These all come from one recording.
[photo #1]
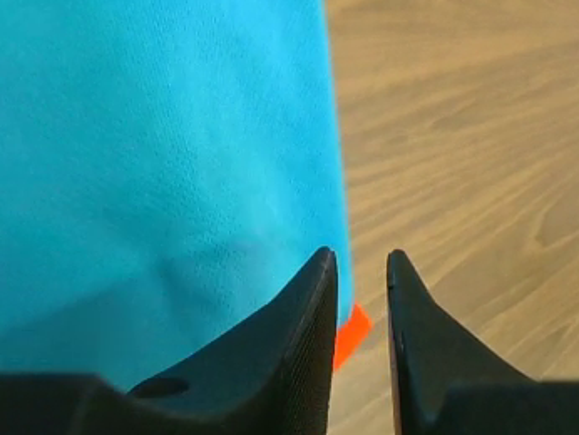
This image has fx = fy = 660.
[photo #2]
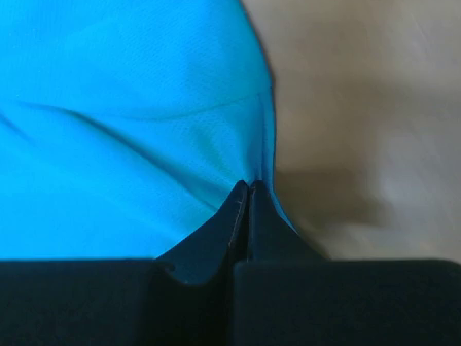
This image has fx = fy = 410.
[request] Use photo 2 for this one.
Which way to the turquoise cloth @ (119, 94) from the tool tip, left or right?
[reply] left
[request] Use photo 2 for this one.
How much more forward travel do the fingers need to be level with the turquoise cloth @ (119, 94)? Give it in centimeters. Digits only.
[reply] 2.3
